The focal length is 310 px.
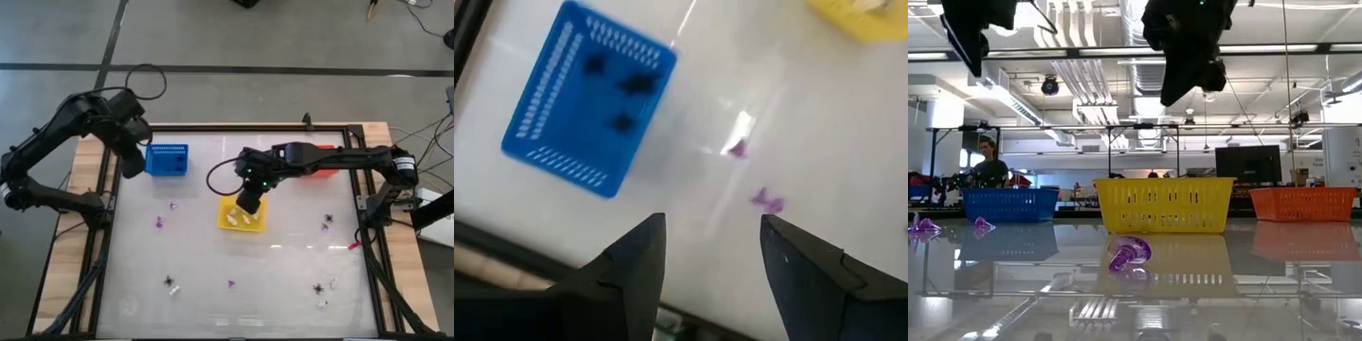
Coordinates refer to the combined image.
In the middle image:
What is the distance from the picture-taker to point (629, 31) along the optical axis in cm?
28.1

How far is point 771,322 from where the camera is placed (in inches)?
14.80

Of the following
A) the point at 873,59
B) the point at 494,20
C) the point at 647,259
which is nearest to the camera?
the point at 647,259

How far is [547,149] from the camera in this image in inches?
12.84

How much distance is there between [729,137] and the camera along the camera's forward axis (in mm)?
351

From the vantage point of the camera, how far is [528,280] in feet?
1.125

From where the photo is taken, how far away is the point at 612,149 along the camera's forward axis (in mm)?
337

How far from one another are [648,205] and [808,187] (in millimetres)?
191

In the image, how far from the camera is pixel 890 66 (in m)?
0.356

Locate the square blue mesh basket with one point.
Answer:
(543, 119)

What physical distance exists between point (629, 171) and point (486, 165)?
0.508 feet

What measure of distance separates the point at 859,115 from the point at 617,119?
0.924 feet

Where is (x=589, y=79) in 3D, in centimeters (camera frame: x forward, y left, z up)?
(33.0, 9.7, 9.8)

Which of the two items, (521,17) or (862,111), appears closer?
(521,17)

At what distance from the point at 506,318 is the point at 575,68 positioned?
12.96 inches

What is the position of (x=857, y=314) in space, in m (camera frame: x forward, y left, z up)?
(0.055, -0.033, -0.027)

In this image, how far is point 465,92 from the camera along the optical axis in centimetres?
32.8
